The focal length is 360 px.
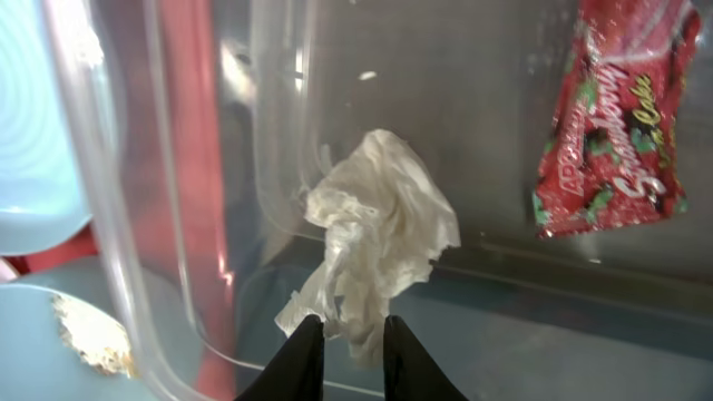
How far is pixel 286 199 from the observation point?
168mm

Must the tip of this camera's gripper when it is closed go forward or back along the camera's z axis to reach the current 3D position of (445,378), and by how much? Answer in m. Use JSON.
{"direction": "back", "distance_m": 0.033}

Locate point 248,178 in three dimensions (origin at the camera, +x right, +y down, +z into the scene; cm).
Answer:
(-4.8, -1.0, 16.7)

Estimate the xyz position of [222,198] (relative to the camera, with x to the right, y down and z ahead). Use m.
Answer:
(-0.063, 0.000, 0.173)

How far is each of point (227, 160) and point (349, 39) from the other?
0.076 m

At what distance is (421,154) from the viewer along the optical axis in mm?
154

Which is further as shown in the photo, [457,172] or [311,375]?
[457,172]

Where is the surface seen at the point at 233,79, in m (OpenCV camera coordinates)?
(-0.050, -0.050, 0.150)

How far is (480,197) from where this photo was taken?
15.7cm

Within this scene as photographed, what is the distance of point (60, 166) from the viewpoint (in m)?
0.183

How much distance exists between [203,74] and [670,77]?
0.570 feet

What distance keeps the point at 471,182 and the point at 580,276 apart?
2.71 inches

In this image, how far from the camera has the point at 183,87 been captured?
156 mm

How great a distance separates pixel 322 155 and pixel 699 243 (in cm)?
16.5

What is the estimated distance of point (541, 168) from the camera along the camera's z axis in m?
0.143

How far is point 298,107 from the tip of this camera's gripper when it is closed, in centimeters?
9.6

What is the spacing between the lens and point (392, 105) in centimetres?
14.6

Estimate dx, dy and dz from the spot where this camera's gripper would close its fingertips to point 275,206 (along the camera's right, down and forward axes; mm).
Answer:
(-36, -31, 75)

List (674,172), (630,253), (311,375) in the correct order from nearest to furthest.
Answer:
1. (311,375)
2. (674,172)
3. (630,253)

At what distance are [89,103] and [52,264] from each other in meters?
0.113

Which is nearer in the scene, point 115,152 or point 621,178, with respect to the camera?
point 621,178

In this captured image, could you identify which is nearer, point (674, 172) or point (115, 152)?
point (674, 172)

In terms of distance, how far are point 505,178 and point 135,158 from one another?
17.1 cm

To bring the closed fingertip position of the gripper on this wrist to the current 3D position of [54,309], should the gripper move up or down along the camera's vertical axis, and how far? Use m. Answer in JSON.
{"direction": "down", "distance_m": 0.028}

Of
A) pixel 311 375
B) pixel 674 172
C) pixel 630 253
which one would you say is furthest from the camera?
pixel 630 253

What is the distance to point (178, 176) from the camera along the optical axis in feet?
0.568

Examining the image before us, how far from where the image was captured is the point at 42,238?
0.188m
